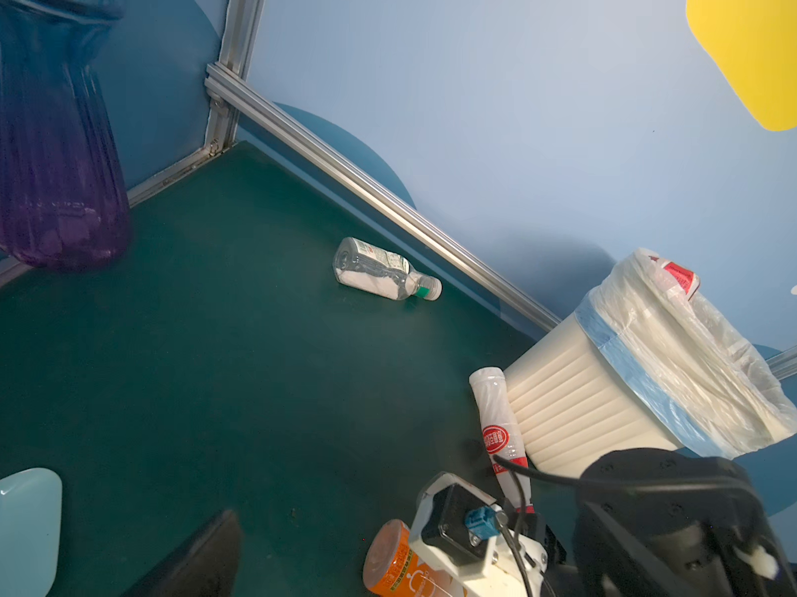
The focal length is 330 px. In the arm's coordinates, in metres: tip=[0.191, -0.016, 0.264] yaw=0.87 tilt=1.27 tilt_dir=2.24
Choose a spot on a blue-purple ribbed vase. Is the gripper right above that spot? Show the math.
Blue-purple ribbed vase: at (38, 154)
Going straight down, the gripper lands: below the picture
Offset right in the picture: about -0.233 m
Offset up in the picture: about 0.243 m
Picture right, in the arm's axes = (cos(yaw), sin(yaw)) = (cos(0.87), sin(0.87)) = (0.645, 0.764)
Picture up, in the arm's axes = (-sin(yaw), cos(yaw)) = (-0.764, 0.645)
Move = offset right * picture right + offset up * picture up = -0.233 * (0.645, 0.764) + 0.243 * (-0.764, 0.645) = (-0.336, -0.021) m
New position = tip + move = (0.191, -0.016) + (-0.336, -0.021) = (-0.145, -0.037) m
Length of the move = sqrt((-0.336)^2 + (-0.021)^2) = 0.337 m
Lined up (within 0.02 m)? 0.337 >= 0.02, so no
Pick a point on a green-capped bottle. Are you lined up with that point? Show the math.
Green-capped bottle: at (384, 269)
Going straight down, the gripper lands: below the picture
Offset right in the picture: about 0.098 m
Offset up in the picture: about 0.383 m
Picture right, in the arm's axes = (cos(yaw), sin(yaw)) = (cos(0.87), sin(0.87)) = (0.645, 0.764)
Picture up, in the arm's axes = (-sin(yaw), cos(yaw)) = (-0.764, 0.645)
Move = offset right * picture right + offset up * picture up = 0.098 * (0.645, 0.764) + 0.383 * (-0.764, 0.645) = (-0.229, 0.322) m
New position = tip + move = (0.191, -0.016) + (-0.229, 0.322) = (-0.038, 0.306) m
Length of the move = sqrt((-0.229)^2 + 0.322^2) = 0.395 m
Lined up (within 0.02 m)? 0.395 >= 0.02, so no
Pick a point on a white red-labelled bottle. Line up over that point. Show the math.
White red-labelled bottle: at (496, 429)
Going straight down, the gripper lands: below the picture
Offset right in the picture: about 0.294 m
Offset up in the picture: about 0.190 m
Picture right, in the arm's axes = (cos(yaw), sin(yaw)) = (cos(0.87), sin(0.87)) = (0.645, 0.764)
Picture up, in the arm's axes = (-sin(yaw), cos(yaw)) = (-0.764, 0.645)
Move = offset right * picture right + offset up * picture up = 0.294 * (0.645, 0.764) + 0.190 * (-0.764, 0.645) = (0.044, 0.347) m
New position = tip + move = (0.191, -0.016) + (0.044, 0.347) = (0.235, 0.331) m
Length of the move = sqrt(0.044^2 + 0.347^2) = 0.350 m
Lined up before moving (within 0.02 m)? 0.350 >= 0.02, so no
